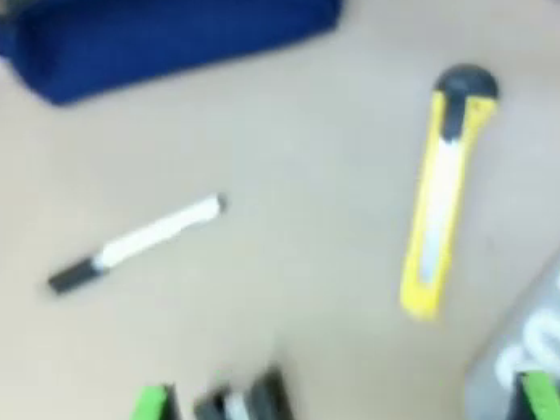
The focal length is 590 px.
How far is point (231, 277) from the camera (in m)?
0.359
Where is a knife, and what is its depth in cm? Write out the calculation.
Position in the image: (444, 212)
Opposite edges: (405, 309), (474, 65)
Apparent size = sqrt((474 - 405)^2 + (309 - 65)^2) = 254 px
Physical size ≈ 14.6 cm
Depth = focal length * physical size / apparent size = 590 * 14.6 / 254 = 33.9 cm
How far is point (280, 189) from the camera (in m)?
0.350
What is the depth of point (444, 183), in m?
0.331
